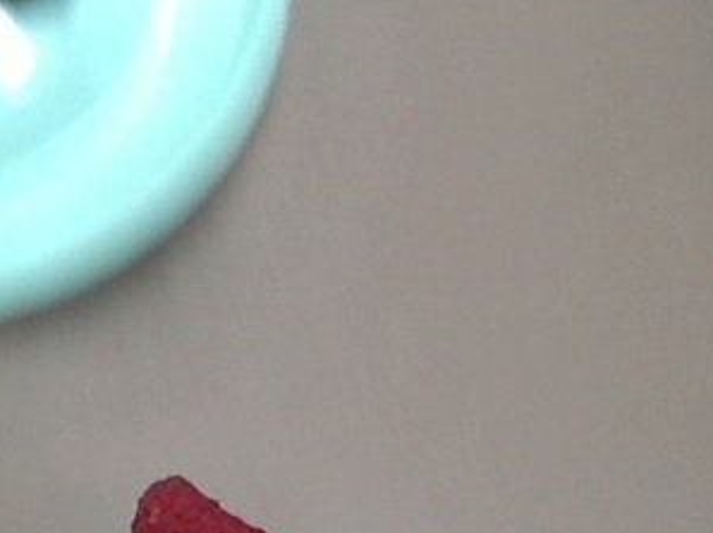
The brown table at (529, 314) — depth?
291 mm
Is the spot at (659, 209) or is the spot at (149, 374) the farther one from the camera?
The spot at (659, 209)
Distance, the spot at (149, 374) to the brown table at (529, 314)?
118 mm
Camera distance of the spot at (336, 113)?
277 mm
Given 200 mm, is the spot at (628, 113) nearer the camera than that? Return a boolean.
False
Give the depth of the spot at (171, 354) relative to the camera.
259 mm
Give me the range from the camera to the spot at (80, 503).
250 mm
